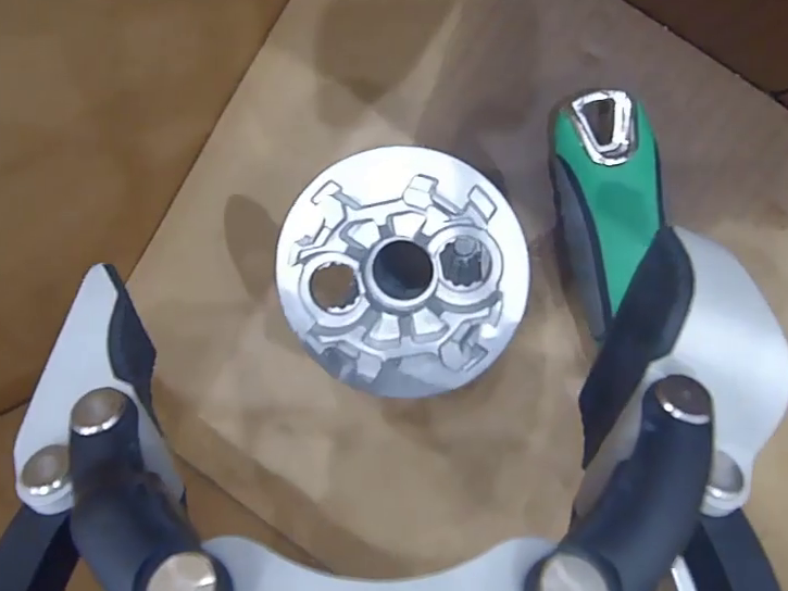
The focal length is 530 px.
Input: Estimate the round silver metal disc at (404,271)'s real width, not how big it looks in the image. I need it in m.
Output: From the image, the width of the round silver metal disc at (404,271) is estimated at 0.059 m.
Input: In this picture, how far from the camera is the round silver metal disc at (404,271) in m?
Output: In this image, the depth of the round silver metal disc at (404,271) is roughly 0.123 m.
